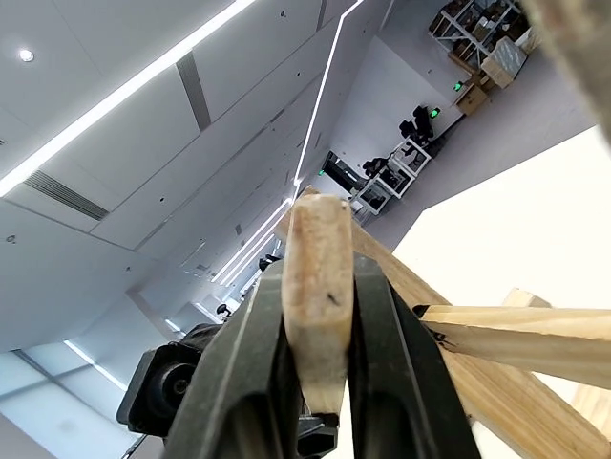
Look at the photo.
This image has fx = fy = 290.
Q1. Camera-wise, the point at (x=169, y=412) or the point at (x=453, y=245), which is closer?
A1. point at (x=169, y=412)

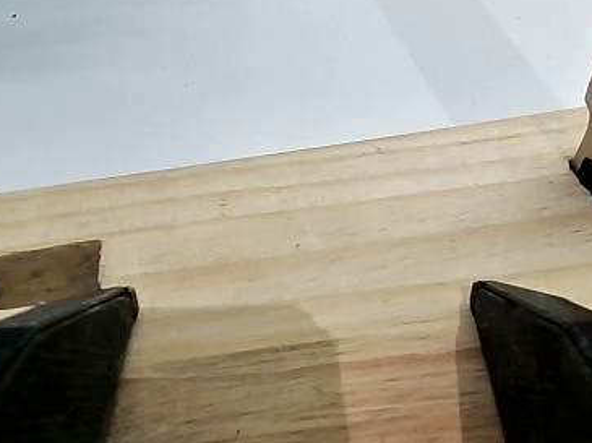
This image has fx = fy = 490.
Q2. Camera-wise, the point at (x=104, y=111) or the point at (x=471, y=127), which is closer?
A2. point at (x=471, y=127)

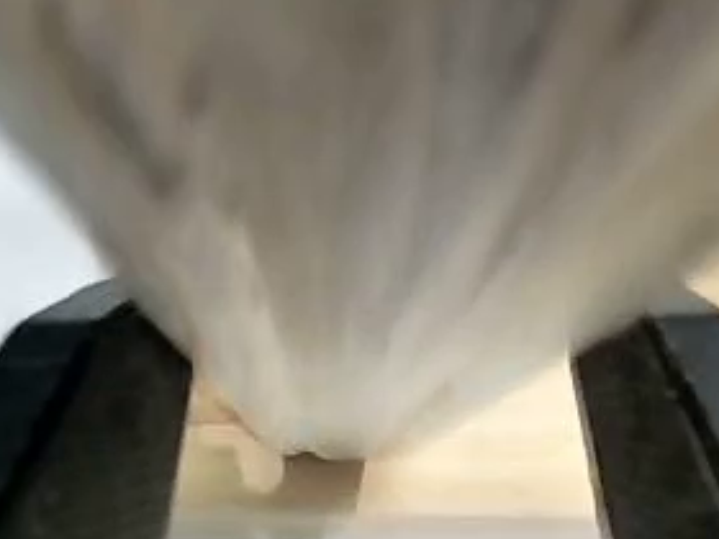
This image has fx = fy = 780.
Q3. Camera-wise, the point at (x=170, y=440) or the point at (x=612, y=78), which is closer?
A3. point at (x=612, y=78)

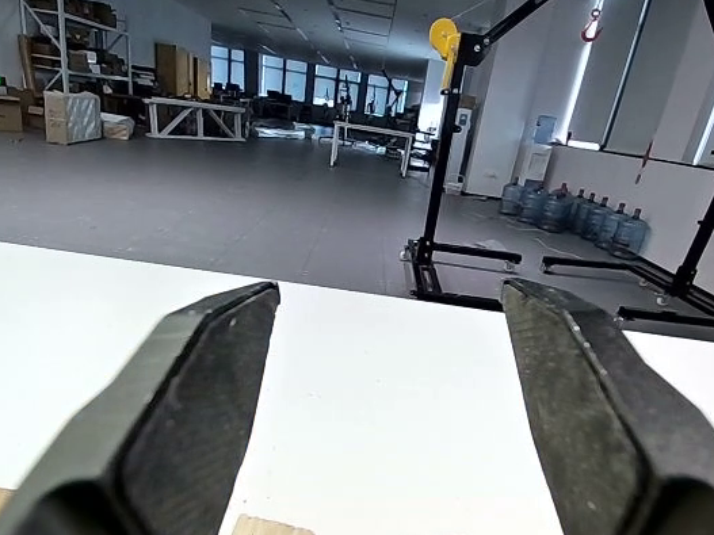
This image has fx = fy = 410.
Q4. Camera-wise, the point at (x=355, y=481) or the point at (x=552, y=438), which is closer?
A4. point at (x=552, y=438)

